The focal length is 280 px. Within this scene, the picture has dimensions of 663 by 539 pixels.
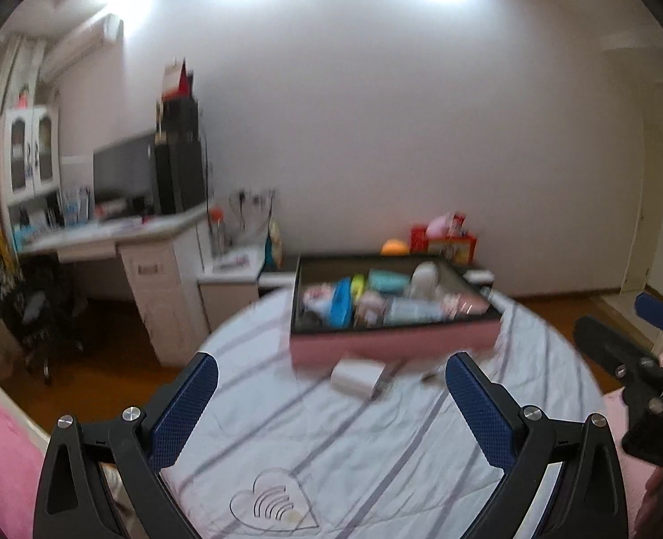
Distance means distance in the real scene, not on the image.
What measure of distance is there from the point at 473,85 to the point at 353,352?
1663mm

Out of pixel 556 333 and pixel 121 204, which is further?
pixel 121 204

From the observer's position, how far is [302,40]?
108.6 centimetres

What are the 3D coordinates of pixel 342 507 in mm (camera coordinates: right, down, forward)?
(9, 182, 153)

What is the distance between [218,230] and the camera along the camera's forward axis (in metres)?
1.345

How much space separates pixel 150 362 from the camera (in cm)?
121.3

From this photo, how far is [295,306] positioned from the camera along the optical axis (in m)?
0.339

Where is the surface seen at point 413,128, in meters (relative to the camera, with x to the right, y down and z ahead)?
(0.440, -0.756, 1.294)

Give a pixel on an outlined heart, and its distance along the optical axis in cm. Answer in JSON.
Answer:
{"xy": [274, 508], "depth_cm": 14.9}

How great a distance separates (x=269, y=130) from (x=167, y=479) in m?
1.455

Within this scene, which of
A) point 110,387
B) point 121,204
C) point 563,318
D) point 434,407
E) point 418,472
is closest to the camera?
point 418,472

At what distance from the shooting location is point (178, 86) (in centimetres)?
93.3

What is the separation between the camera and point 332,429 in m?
0.230

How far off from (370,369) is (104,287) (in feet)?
7.591

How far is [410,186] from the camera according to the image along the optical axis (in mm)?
1416

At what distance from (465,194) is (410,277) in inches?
47.31

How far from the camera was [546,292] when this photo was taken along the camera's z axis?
172.1cm
